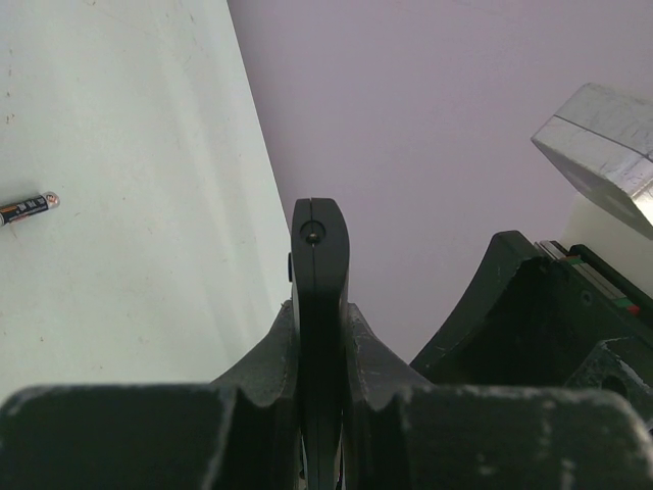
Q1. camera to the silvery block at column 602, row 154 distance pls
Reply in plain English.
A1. The distance from the camera to the silvery block at column 602, row 154 is 0.105 m.

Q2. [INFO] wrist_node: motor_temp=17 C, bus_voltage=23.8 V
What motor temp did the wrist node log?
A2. The wrist node logged a motor temp of 17 C.

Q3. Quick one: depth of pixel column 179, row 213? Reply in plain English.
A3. From the lens, pixel column 179, row 213 is about 0.355 m away.

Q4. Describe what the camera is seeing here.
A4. A black gripper reaches over a pale work surface with a small battery on the left, and a dark fixture and a silvery block on the right.

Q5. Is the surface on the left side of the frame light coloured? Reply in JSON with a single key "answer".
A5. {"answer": "yes"}

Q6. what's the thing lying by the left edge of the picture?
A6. a small cylindrical battery

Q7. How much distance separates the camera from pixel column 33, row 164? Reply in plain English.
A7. The range from the camera to pixel column 33, row 164 is 0.216 m.

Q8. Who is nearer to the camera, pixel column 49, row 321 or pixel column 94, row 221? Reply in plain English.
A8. Between pixel column 49, row 321 and pixel column 94, row 221, the one more in the foreground is pixel column 49, row 321.

